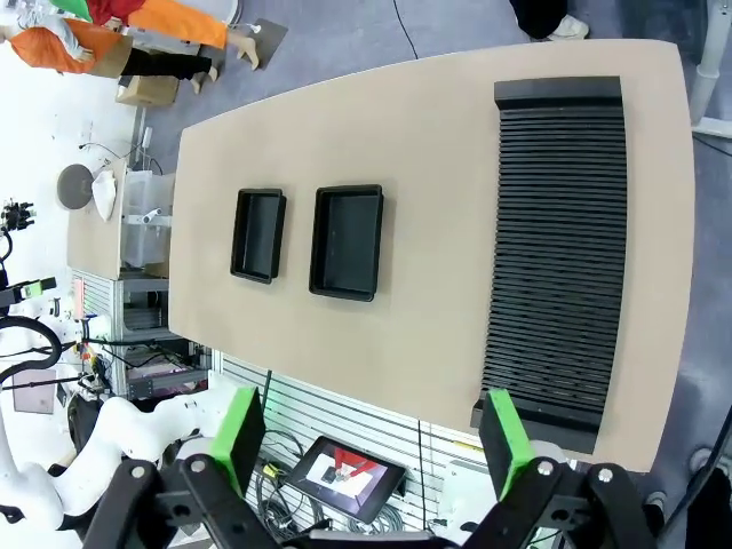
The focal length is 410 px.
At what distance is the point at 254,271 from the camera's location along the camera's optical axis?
865mm

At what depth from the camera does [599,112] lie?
43.7 centimetres

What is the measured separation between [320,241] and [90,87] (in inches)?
138.72

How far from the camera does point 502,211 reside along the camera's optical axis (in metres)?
0.531

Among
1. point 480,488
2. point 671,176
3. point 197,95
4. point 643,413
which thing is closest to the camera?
point 671,176

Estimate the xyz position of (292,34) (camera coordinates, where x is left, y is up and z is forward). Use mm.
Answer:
(412, 1425, 2004)

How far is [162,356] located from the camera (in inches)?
93.31

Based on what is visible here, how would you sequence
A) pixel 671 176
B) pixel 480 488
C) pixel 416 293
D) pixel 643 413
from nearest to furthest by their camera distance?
1. pixel 671 176
2. pixel 643 413
3. pixel 416 293
4. pixel 480 488

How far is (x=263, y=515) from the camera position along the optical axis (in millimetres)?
1071

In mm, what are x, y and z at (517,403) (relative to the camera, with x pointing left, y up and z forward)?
(-209, -161, 518)

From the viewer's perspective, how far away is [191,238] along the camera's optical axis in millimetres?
1028

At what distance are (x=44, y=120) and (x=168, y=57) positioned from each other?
4.609ft

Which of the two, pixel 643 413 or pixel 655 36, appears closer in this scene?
pixel 643 413

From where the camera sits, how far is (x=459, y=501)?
0.717 m

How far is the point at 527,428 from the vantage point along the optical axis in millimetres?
490

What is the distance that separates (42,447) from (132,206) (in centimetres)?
211.7

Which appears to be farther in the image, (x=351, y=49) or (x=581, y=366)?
(x=351, y=49)

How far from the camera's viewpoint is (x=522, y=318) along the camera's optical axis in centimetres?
51.8

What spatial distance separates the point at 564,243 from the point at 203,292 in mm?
847

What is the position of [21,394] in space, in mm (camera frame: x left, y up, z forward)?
(2535, -802, 2172)

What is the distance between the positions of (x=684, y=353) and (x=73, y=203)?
2817 mm

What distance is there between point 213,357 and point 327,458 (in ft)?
1.778

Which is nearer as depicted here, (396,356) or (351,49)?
(396,356)
